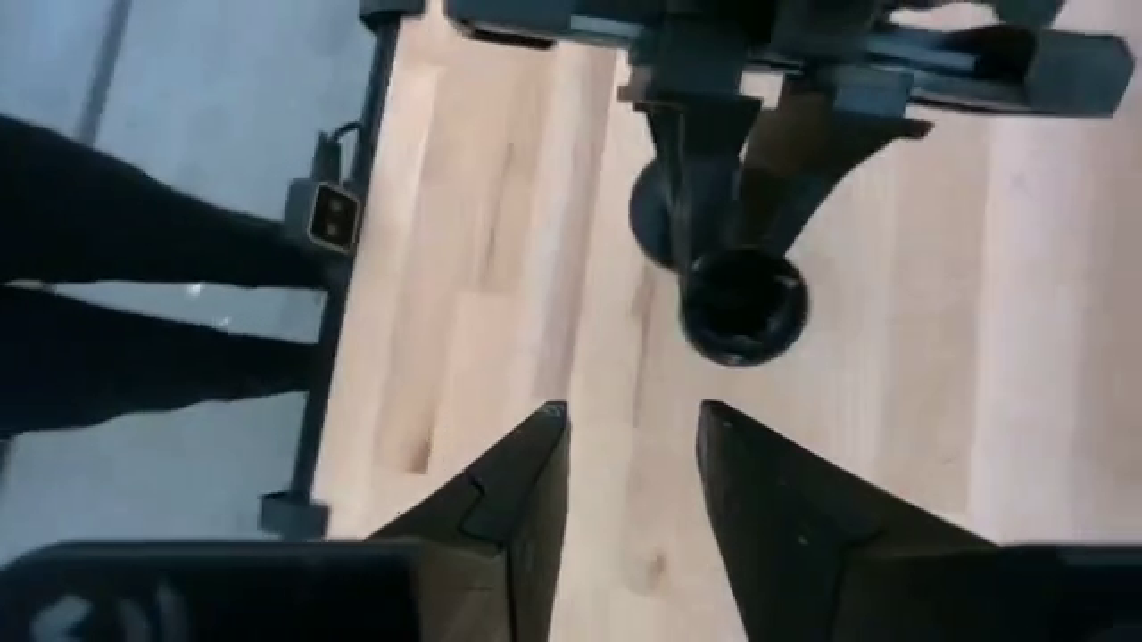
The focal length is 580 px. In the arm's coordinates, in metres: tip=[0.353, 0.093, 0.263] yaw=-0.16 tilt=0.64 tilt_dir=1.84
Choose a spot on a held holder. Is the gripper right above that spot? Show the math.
Held holder: at (741, 304)
Spot straight below the gripper: (719, 443)
Gap right in the image ≈ 0.021 m
Gap up in the image ≈ 0.035 m
Image right, in the arm's axes = (cos(yaw), sin(yaw)) = (cos(-0.16), sin(-0.16)) = (0.987, -0.159)
Image up, in the arm's axes = (-sin(yaw), cos(yaw)) = (0.159, 0.987)
Move = gap right × image right + gap up × image up = 0.021 × (0.987, -0.159) + 0.035 × (0.159, 0.987) = (0.026, 0.031) m
New position = tip + move = (0.353, 0.093) + (0.026, 0.031) = (0.379, 0.124) m
Length of the move = √(0.026² + 0.031²) = 0.040 m
Lined up (within 0.02 m)? 0.040 ≥ 0.02, so no
